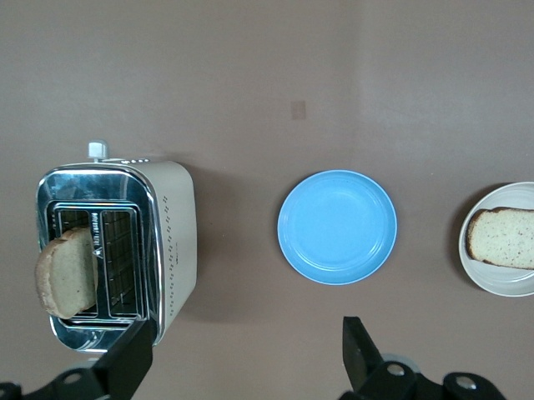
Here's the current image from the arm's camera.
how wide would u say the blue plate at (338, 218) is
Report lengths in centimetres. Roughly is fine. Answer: About 20 centimetres.
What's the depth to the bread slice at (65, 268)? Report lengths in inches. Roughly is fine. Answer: I'd estimate 15 inches.
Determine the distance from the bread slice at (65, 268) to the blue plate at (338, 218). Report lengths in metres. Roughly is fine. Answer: About 0.40 metres.
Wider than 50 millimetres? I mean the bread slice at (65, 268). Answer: Yes.
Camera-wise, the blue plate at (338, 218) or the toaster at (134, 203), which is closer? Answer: That would be the toaster.
